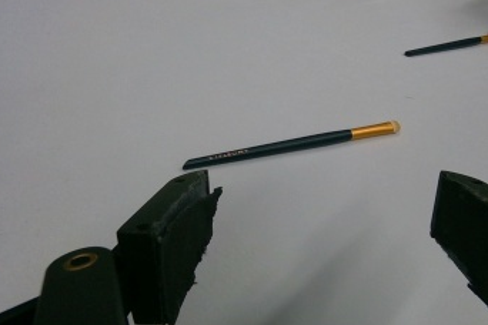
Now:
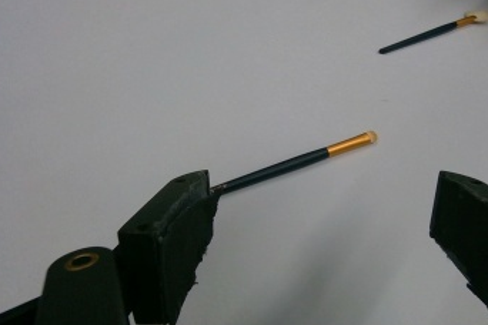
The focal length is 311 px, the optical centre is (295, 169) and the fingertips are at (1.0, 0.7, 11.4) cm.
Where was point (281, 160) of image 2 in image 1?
[300, 136]
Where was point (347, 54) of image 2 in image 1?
[373, 53]
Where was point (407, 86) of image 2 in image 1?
[431, 87]
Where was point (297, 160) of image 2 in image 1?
[317, 137]
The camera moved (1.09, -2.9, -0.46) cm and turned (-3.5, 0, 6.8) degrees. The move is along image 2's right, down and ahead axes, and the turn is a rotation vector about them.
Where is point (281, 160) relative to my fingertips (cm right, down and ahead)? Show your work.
Match in image 1: (300, 136)
Lens distortion: small
Without the rotation = (300, 136) rotated by (3.5, 0, -6.8) degrees = (295, 116)
Disparity in y = 116 − 160 = -44 px
Pixels from centre = 116 − 169 = -53 px
Depth = (focal length × move down − pixels from centre × move ahead) ÷ disparity = (311 × (-2.9) − (-53) × (-0.46)) ÷ (-44) = (-901.9 − 24.38) ÷ (-44) = -926.28 ÷ (-44) = 21.1 cm
Right of the camera = (x − centre x) × depth ÷ focal length = (281 − 295) × 21.1 ÷ 311 = -0.9 cm
Down from the camera = (y − centre y) × depth ÷ focal length = (160 − 169) × 21.1 ÷ 311 = -0.6 cm
From the fingertips = (right, down, depth) − fingertips = (-0.9, -0.6, 21.1) − (1.0, 0.7, 11.4) = (-1.9, -1.3, 9.7) cm
Between the fingers? no
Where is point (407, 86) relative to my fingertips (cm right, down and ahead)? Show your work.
Match in image 1: (431, 87)
Lens distortion: small
Without the rotation = (431, 87) rotated by (3.5, 0, -6.8) degrees = (422, 50)
Disparity in y = 50 − 86 = -36 px
Pixels from centre = 50 − 169 = -119 px
Depth = (focal length × move down − pixels from centre × move ahead) ÷ disparity = (311 × (-2.9) − (-119) × (-0.46)) ÷ (-36) = (-901.9 − 54.74) ÷ (-36) = -956.64 ÷ (-36) = 26.6 cm
Right of the camera = (x − centre x) × depth ÷ focal length = (407 − 295) × 26.6 ÷ 311 = 9.6 cm
Down from the camera = (y − centre y) × depth ÷ focal length = (86 − 169) × 26.6 ÷ 311 = -7.1 cm
From the fingertips = (right, down, depth) − fingertips = (9.6, -7.1, 26.6) − (1.0, 0.7, 11.4) = (8.6, -7.8, 15.2) cm
Between the fingers? no
